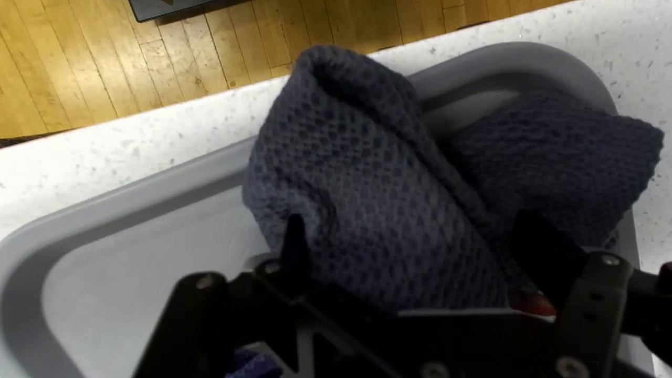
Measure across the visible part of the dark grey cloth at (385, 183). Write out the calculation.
Real size ~ 14.6 cm
Edges: (251, 155), (609, 231)
Apparent size = sqrt((609 - 251)**2 + (231 - 155)**2) = 366 px
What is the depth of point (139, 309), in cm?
19.0
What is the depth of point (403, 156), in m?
0.130
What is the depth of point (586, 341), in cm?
7.5
